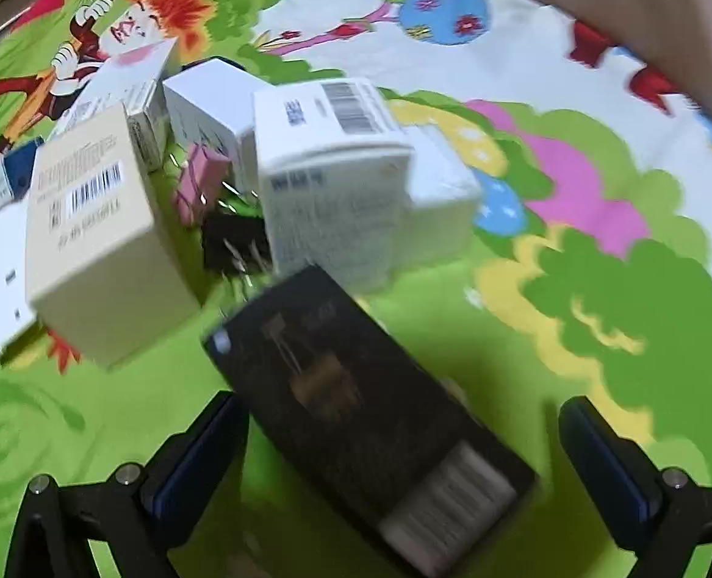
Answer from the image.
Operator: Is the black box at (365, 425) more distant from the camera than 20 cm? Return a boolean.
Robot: false
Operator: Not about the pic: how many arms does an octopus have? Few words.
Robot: Eight arms
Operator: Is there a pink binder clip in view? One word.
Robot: Yes
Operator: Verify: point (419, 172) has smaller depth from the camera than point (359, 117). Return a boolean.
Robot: false
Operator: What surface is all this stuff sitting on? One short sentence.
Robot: It's on a colorful cartoon-print cloth with a lot of green.
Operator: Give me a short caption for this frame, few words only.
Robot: Gripper over small boxes and binder clips
